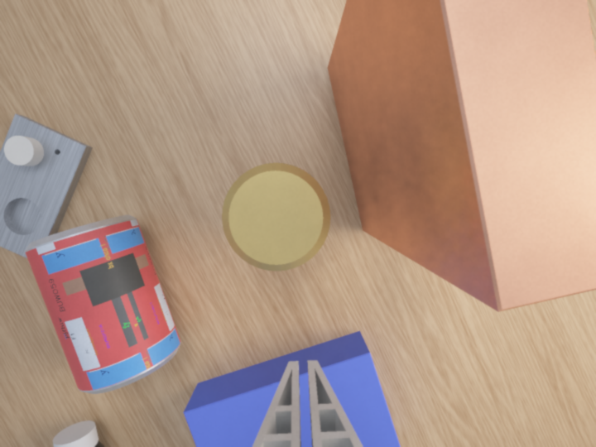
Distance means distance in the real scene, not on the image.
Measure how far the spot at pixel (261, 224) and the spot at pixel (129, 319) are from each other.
14 centimetres
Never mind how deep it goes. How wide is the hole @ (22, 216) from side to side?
3 centimetres
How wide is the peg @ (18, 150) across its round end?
2 centimetres
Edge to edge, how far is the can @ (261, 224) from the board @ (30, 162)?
13 centimetres
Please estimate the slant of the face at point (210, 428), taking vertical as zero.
90°
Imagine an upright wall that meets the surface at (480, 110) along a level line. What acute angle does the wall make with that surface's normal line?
0°
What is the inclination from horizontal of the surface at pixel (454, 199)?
90°
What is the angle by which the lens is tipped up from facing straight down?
5°
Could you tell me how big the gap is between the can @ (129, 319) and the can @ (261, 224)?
8 centimetres
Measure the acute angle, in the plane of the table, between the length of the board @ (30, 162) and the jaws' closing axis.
63°
